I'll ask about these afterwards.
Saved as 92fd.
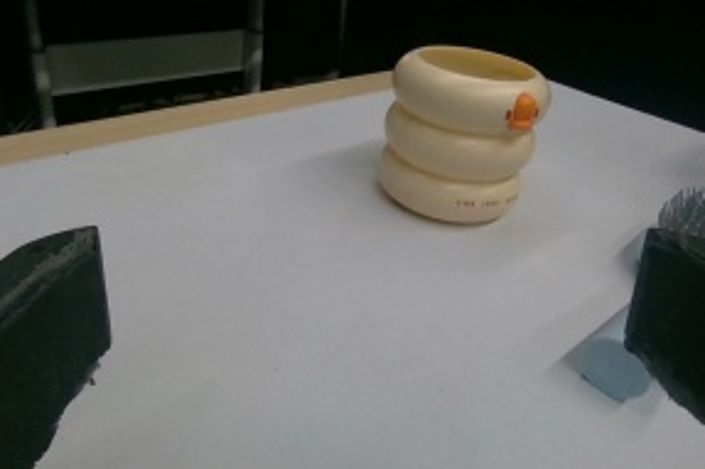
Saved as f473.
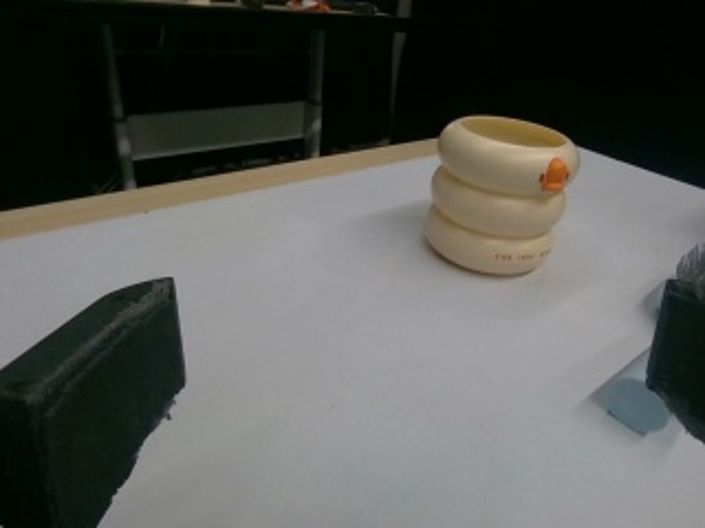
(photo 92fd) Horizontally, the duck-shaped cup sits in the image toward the right.
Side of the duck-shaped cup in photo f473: right.
